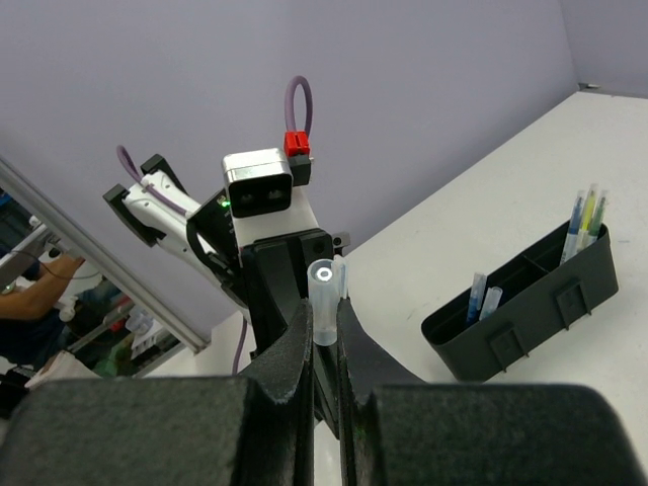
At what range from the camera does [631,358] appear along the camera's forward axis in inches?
16.69

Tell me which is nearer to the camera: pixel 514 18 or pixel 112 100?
pixel 112 100

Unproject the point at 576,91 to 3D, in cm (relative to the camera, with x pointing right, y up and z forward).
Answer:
(52.8, 34.0, 85.0)

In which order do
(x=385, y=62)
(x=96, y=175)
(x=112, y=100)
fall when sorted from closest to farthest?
(x=112, y=100)
(x=96, y=175)
(x=385, y=62)

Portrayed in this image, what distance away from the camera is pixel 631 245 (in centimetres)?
52.1

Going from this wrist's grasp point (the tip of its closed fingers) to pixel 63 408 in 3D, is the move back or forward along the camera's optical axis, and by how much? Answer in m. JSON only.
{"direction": "back", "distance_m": 0.117}

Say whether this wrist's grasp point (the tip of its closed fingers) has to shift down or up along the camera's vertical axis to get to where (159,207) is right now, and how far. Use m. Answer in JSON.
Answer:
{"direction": "up", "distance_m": 0.069}

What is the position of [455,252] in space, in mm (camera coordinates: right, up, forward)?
(214, -6, 692)

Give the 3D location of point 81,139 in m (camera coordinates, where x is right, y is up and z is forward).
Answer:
(-0.430, 0.189, 0.676)

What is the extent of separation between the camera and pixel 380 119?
31.62 inches

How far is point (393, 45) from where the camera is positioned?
2.450 feet

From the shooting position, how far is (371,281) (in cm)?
75.6

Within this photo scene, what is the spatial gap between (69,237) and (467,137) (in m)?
0.82

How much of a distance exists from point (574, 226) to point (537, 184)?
0.27 metres

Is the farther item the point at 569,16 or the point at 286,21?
the point at 569,16

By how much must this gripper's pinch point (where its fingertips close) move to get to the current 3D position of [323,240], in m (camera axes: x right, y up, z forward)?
(-0.004, 0.024, 0.114)

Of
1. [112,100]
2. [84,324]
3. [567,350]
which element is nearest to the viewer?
[567,350]

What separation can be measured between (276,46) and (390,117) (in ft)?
0.85

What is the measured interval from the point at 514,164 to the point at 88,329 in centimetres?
150.7

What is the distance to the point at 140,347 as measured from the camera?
1.17m

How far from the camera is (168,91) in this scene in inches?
26.77

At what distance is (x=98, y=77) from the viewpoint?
64.5 centimetres

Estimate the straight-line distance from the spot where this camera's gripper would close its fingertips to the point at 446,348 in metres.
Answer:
0.34

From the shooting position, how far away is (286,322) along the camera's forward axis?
0.24 meters

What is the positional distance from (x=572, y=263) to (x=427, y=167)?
0.48 meters

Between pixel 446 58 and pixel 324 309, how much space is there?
792 mm

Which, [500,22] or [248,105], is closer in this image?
[248,105]
